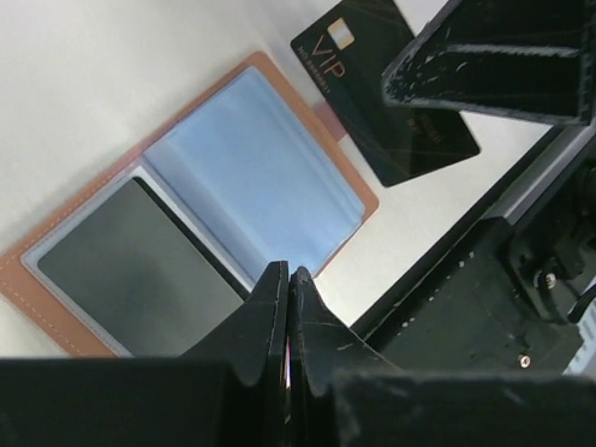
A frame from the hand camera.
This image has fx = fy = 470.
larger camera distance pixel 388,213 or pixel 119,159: Pixel 388,213.
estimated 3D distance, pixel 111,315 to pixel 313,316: 12.1 centimeters.
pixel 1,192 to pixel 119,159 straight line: 4.7 centimeters.
